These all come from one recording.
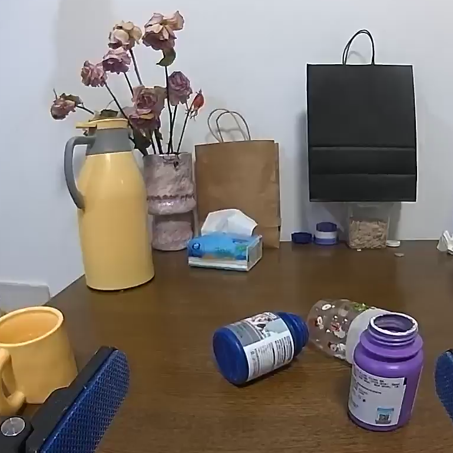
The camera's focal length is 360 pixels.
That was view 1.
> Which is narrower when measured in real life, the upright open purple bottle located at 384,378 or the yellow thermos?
upright open purple bottle
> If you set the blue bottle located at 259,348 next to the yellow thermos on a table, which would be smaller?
blue bottle
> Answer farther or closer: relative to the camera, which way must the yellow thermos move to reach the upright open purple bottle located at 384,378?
closer
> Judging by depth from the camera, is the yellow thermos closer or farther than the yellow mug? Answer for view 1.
farther
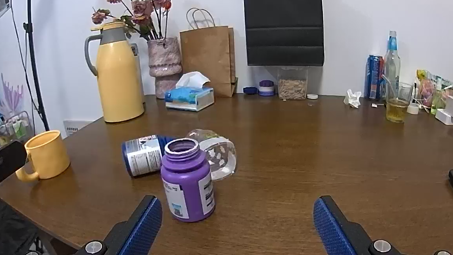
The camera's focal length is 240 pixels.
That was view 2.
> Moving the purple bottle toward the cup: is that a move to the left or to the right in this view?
left
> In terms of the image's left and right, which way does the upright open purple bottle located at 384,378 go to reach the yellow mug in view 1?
left
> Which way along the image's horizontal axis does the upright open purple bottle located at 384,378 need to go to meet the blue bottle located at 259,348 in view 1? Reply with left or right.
left
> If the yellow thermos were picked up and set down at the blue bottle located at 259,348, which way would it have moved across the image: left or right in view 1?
right
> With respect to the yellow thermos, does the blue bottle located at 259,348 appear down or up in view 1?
down
